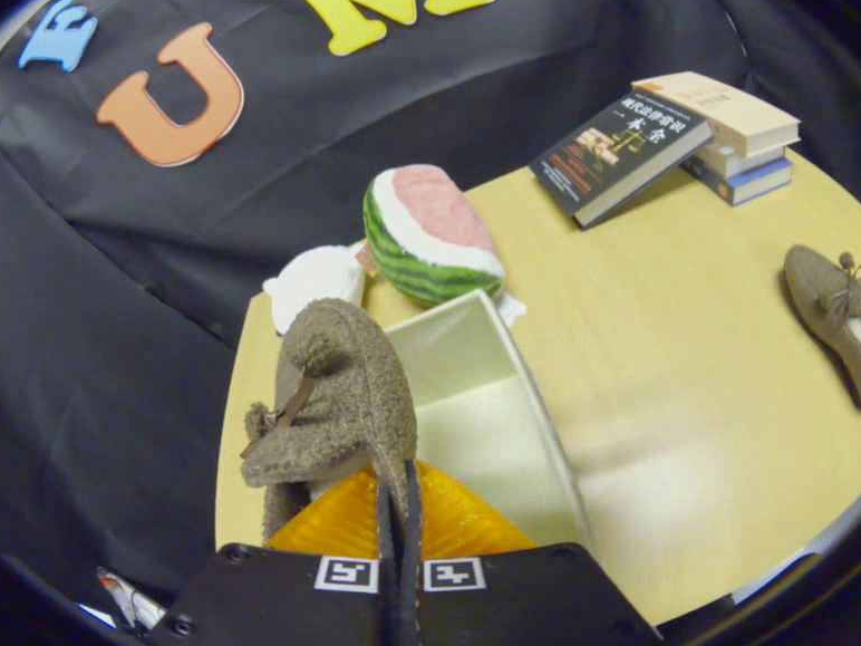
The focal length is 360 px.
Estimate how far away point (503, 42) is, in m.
0.48
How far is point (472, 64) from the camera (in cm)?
52.2
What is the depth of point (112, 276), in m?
0.65
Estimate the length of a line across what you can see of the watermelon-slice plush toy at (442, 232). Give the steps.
Physical size: about 14.2 cm
Opposite edges: (370, 251), (482, 222)
Apparent size = sqrt((482 - 370)^2 + (251 - 222)^2) = 116 px
